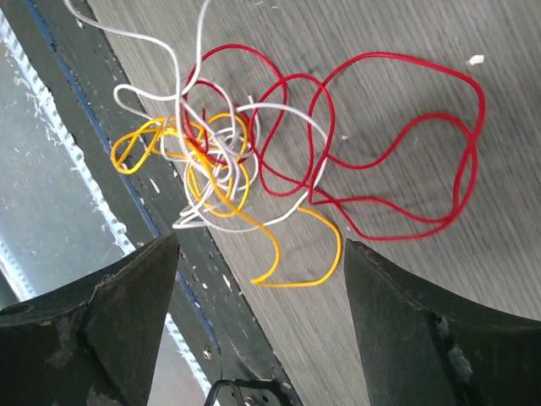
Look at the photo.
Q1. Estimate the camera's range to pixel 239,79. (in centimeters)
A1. Roughly 20.0 centimeters.

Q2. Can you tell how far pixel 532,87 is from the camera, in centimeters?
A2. Depth: 13.1 centimeters.

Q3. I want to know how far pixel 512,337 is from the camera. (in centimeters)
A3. It's about 4.9 centimeters away.

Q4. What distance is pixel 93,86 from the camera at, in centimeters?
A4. 27.9 centimeters.

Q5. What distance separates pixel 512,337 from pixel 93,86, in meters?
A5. Best guess: 0.305 meters.

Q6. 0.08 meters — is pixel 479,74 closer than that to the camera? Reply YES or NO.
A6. NO

